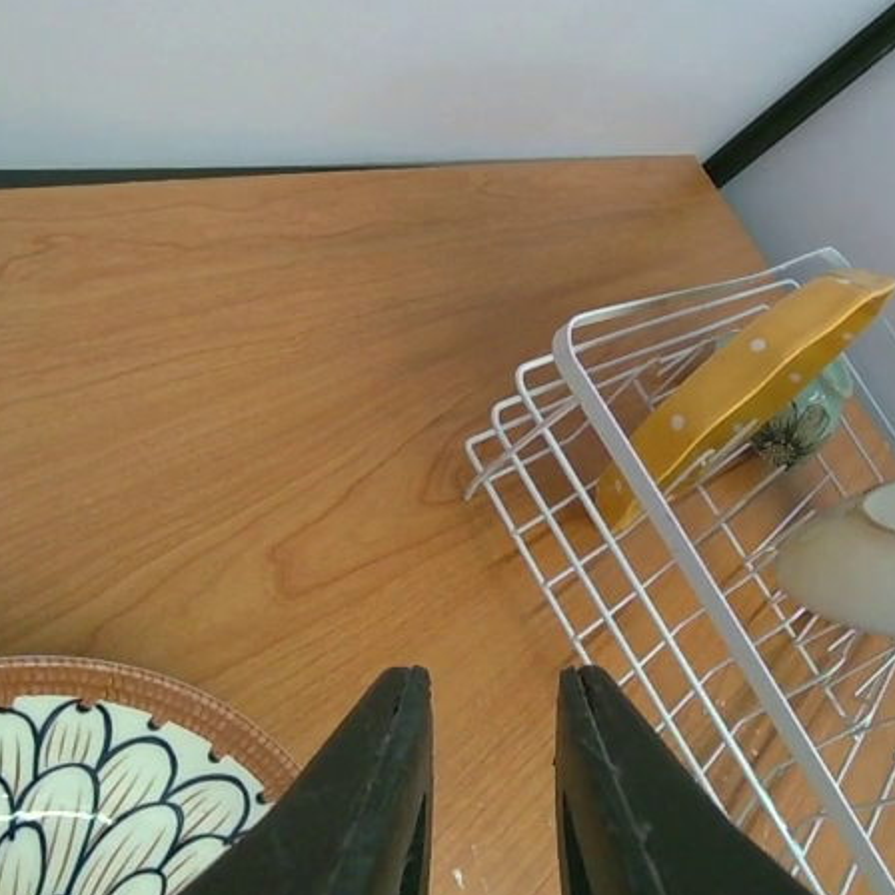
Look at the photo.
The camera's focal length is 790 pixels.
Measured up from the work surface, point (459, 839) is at 0 millimeters.
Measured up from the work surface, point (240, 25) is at 82 millimeters.
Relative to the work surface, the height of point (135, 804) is 24 millimeters.
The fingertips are 214 millimeters off the work surface.
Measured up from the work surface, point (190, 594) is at 0 millimeters.
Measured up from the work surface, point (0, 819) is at 21 millimeters.
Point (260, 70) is 58 millimeters above the work surface.
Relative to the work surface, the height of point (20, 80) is 41 millimeters.
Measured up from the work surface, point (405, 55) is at 78 millimeters.
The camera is 292 millimeters above the work surface.
